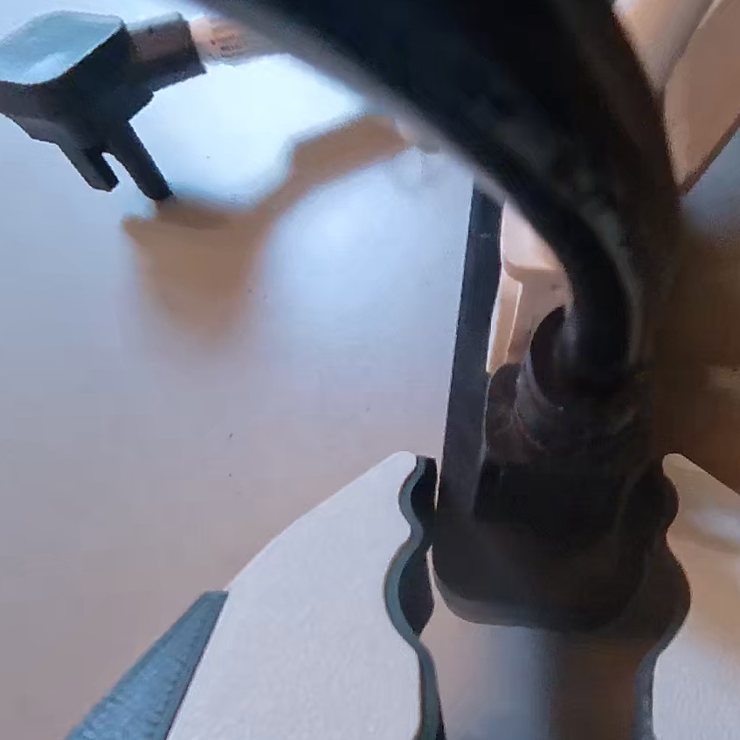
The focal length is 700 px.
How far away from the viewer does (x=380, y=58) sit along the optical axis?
44 millimetres

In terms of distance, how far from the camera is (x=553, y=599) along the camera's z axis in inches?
4.45

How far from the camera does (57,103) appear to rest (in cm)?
22.1

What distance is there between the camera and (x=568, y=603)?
11.3 centimetres

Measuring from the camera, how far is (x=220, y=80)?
0.27m

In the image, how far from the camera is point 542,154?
0.05 m

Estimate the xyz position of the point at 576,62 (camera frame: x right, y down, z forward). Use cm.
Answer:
(1.4, -1.9, 4.7)

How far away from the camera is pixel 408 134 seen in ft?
0.72

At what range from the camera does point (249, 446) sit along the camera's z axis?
0.648ft

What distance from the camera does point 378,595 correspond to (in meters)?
0.09
